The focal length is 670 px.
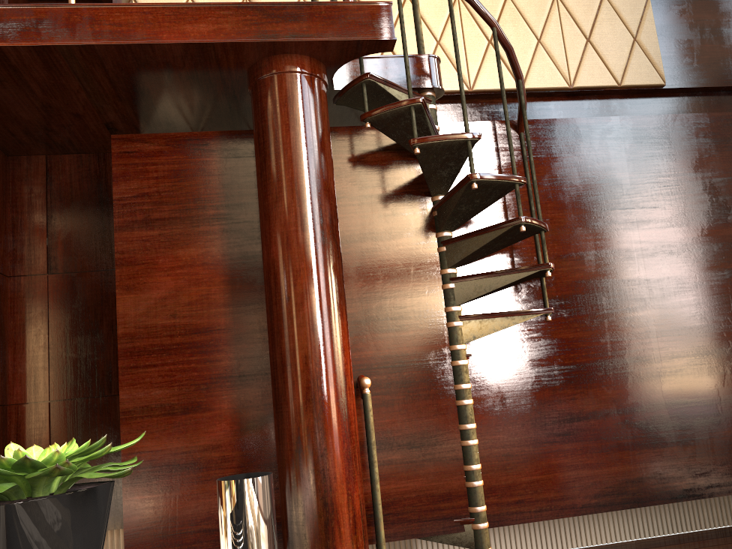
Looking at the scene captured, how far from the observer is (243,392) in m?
2.72

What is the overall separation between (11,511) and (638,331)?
2820mm

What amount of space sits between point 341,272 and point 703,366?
68.5 inches

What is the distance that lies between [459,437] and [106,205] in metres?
2.05

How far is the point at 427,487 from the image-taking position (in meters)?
2.75

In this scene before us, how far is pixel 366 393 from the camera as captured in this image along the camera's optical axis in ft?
8.57

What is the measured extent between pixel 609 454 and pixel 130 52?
2539 mm

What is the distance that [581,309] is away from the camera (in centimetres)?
298

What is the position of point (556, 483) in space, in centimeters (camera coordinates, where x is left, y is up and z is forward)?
(-81, -89, 282)

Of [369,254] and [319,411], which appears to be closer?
[319,411]

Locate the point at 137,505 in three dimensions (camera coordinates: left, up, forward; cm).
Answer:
(88, -90, 259)

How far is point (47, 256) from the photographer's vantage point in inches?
129

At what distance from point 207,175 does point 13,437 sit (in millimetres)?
1522

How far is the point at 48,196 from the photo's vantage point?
3309 millimetres

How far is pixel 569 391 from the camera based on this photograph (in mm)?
2903

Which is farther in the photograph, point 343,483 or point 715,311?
point 715,311

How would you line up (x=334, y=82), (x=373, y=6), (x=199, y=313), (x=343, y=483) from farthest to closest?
(x=334, y=82), (x=199, y=313), (x=373, y=6), (x=343, y=483)

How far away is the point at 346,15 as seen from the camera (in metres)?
2.56

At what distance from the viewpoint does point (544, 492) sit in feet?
9.21

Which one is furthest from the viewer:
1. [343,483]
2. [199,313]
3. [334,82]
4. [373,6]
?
[334,82]

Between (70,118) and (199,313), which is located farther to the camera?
(70,118)

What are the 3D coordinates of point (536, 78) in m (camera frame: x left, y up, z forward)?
(-0.98, 1.12, 3.80)

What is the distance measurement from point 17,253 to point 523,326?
95.5 inches
